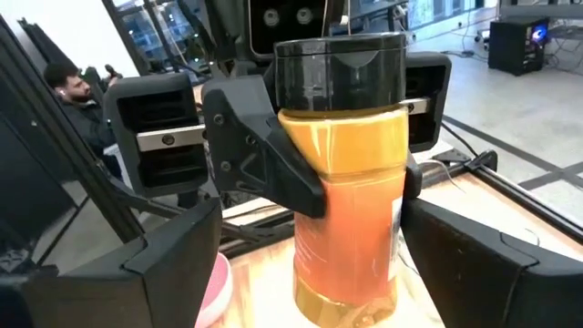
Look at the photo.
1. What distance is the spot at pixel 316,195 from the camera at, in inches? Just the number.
3.7
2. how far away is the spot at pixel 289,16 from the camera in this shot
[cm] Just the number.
16.0
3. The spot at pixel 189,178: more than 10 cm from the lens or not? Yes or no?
yes
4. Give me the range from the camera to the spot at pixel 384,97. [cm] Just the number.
8.9
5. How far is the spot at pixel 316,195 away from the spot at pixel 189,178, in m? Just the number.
0.090
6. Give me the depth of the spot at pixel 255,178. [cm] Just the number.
13.5
